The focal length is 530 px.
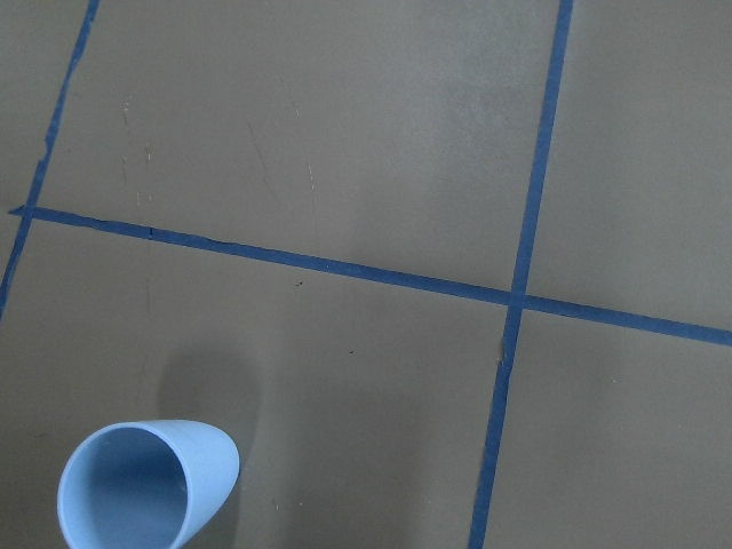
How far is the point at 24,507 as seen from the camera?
39.6 centimetres

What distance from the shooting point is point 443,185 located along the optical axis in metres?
0.395

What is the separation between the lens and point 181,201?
1.378 feet

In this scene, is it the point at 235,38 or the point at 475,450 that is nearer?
the point at 475,450

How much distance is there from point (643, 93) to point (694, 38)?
58mm

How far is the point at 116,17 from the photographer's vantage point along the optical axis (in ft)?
1.500

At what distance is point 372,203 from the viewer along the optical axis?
0.400 meters

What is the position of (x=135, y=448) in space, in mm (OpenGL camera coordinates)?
(-150, -114, -341)

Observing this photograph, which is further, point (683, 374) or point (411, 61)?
point (411, 61)

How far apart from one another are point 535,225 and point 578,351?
0.093 metres

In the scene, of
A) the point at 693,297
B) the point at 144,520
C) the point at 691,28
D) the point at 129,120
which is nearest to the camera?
the point at 144,520

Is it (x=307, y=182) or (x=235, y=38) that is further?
(x=235, y=38)

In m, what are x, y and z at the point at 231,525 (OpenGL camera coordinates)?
(-0.096, -0.179, -0.374)

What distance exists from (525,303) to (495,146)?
0.390 ft

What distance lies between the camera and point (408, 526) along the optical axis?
1.176 ft

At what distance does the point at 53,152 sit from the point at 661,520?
1.750 feet

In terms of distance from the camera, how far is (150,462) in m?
0.363

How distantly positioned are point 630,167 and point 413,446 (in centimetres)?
25.2

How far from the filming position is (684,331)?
0.357m

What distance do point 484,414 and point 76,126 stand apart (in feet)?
1.318

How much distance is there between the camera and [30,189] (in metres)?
0.440

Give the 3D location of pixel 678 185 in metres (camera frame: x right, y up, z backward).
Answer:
(0.220, 0.061, -0.374)

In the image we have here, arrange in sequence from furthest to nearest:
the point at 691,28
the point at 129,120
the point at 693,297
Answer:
the point at 129,120, the point at 691,28, the point at 693,297
